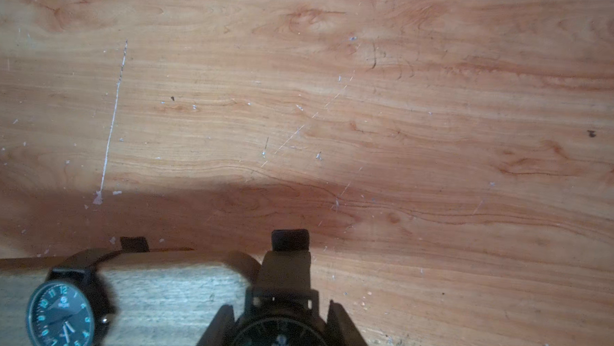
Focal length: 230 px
tool tip to the black-dialled watch at column 69, row 308 along axis: 0.018 m
the black-dialled watch at column 69, row 308 lateral side: left
